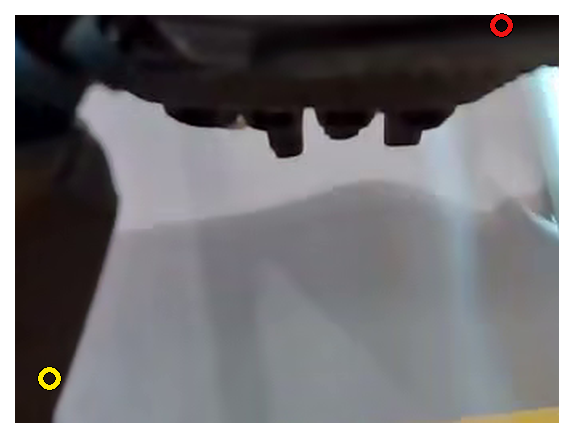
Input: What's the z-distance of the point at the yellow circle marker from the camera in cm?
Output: approx. 6.1 cm
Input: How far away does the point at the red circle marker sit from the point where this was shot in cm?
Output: approx. 5.1 cm
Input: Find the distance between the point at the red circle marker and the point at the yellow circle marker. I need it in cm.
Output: approx. 6.7 cm
